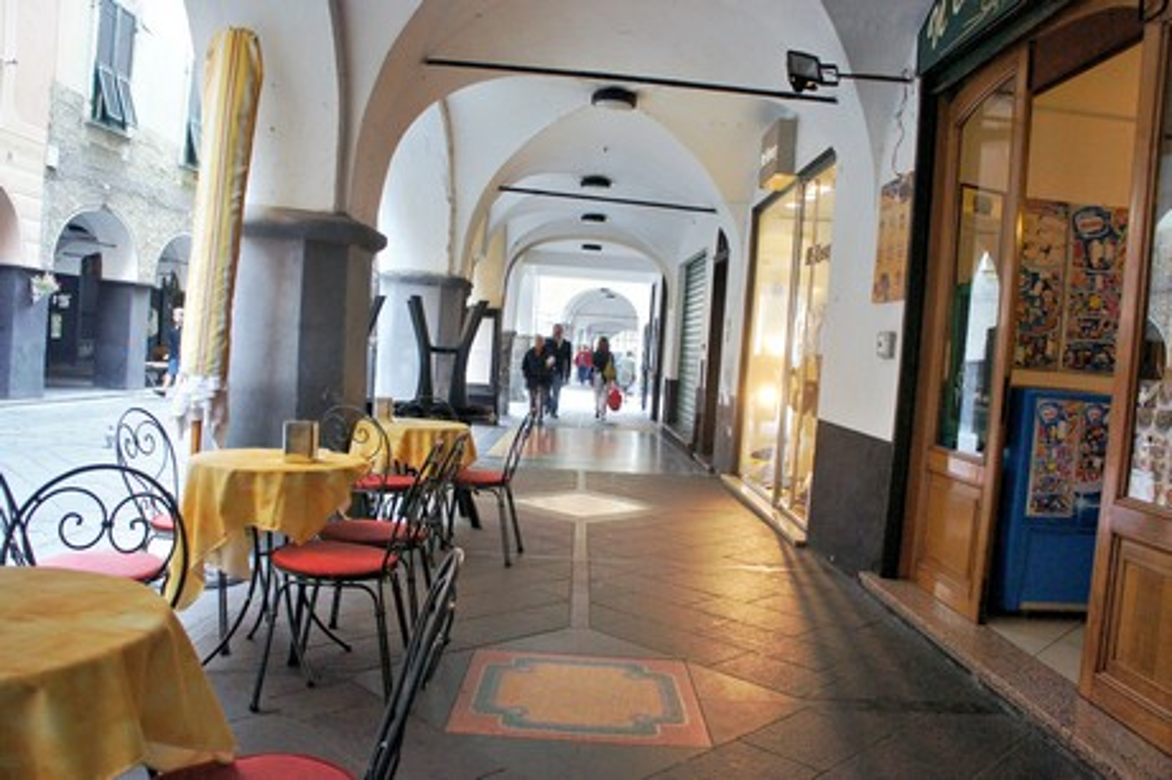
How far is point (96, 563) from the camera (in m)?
2.823
